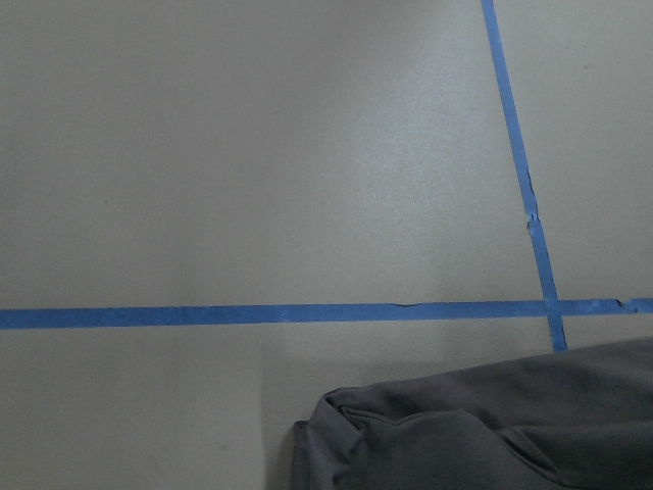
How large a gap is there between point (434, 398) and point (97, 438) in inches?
6.84

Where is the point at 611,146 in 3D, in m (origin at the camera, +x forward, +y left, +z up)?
(0.345, -0.207, 0.074)

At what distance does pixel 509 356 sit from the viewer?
27.9 centimetres

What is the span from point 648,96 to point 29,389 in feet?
1.51

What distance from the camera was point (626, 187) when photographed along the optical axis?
1.100ft

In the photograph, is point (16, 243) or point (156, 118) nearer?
point (16, 243)

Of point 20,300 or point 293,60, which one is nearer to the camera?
point 20,300

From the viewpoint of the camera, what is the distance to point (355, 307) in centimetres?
27.2

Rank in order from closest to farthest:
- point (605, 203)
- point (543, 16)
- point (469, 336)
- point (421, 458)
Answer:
point (421, 458) → point (469, 336) → point (605, 203) → point (543, 16)

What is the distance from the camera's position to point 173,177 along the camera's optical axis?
28.0 cm

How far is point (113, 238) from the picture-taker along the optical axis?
0.863ft

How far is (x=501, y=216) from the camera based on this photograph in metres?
0.31

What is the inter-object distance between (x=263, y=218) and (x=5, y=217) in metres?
0.14

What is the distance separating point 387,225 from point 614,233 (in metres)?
0.16

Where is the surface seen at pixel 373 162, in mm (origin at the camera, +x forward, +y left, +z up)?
(305, -30, 55)

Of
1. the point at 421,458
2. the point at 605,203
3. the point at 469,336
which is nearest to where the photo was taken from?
the point at 421,458

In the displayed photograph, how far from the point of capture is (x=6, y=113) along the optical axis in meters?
0.28

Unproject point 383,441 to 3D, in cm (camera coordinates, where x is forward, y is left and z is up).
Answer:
(24.2, -2.9, -9.9)

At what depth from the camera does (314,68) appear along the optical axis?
32.0 centimetres

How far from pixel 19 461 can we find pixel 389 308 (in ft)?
0.66

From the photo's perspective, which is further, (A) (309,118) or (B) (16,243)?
(A) (309,118)

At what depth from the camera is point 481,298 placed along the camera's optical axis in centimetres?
28.8

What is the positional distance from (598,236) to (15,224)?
356mm
